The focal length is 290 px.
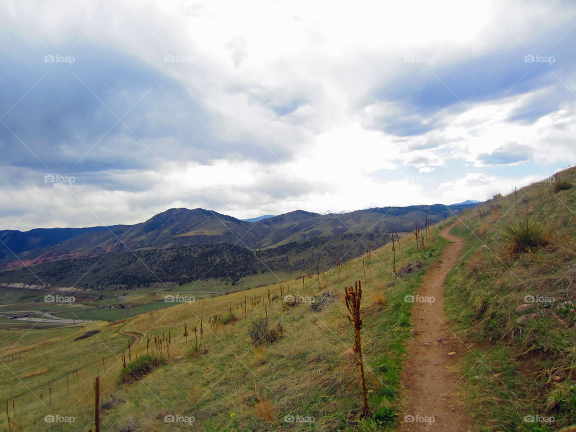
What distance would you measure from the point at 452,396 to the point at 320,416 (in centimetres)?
230

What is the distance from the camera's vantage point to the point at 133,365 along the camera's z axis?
14398 mm

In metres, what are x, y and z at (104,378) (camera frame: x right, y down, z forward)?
(-10.31, 9.13, 15.98)

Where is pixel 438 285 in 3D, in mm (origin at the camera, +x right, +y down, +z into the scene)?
(5781, 2678, 10922)

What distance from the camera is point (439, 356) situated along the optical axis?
6207 millimetres

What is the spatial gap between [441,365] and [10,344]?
61376mm

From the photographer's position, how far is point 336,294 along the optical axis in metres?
13.6

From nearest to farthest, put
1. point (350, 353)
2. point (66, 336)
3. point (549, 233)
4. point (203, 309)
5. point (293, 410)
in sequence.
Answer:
1. point (293, 410)
2. point (350, 353)
3. point (549, 233)
4. point (203, 309)
5. point (66, 336)

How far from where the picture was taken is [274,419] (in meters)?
5.42

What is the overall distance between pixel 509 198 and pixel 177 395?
2631cm

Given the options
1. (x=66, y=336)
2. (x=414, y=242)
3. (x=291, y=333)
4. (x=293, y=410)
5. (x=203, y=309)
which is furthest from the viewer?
(x=66, y=336)

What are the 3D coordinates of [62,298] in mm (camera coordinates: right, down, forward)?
(-61148, 22391, 77375)

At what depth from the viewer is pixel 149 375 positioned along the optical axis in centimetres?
1297

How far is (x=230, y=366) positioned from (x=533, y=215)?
13.2m

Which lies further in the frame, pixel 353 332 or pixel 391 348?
pixel 353 332

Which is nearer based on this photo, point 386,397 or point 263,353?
point 386,397

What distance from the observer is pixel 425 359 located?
6195 millimetres

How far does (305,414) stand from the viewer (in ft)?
17.7

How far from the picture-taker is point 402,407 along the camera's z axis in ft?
15.8

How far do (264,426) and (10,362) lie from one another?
4088cm

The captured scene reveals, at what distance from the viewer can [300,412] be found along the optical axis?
5523mm

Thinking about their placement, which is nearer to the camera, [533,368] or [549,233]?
[533,368]

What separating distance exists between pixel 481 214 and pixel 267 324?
21.5 meters
